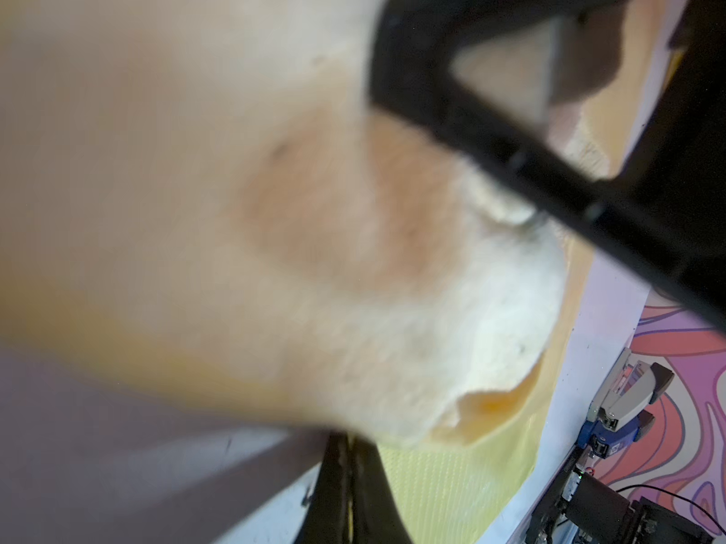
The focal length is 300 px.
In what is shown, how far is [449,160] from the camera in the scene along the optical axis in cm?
5.7

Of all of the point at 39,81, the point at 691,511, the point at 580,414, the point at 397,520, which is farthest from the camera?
the point at 691,511

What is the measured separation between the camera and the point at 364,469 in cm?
7.3

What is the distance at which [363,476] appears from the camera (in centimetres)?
7.2

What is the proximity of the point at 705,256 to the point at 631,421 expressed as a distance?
539mm

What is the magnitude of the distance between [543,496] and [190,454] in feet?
1.509

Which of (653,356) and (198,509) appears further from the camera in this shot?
(653,356)

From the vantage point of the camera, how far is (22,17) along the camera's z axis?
0.113 ft

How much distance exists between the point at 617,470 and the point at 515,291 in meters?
0.849

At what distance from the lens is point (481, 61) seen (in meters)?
0.055

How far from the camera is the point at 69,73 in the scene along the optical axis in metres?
0.038

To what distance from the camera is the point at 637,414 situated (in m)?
0.461

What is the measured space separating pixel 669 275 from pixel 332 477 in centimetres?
7.8

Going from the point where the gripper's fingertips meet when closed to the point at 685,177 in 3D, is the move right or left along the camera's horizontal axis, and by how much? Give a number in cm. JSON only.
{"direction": "right", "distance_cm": 6.5}

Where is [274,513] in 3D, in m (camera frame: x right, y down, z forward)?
(-0.026, 0.065, 0.087)

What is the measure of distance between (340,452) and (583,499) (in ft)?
1.619

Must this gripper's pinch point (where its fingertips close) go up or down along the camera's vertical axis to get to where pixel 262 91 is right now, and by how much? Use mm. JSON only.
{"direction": "up", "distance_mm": 76}

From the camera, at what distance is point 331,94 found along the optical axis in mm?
50

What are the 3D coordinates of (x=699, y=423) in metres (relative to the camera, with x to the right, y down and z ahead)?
(0.577, 0.243, 0.559)

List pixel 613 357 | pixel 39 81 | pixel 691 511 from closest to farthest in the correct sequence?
pixel 39 81 < pixel 613 357 < pixel 691 511

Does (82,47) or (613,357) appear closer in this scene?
(82,47)

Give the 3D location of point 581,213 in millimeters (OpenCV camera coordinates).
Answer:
(41, -10, 59)

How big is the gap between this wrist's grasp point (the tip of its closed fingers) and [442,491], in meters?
0.103

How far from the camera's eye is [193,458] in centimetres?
6.5

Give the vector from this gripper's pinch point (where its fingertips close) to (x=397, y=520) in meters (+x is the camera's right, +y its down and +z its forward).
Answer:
(0.012, -0.003, -0.034)

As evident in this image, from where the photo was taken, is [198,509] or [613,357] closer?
[198,509]

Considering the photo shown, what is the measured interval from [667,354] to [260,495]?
75.4cm
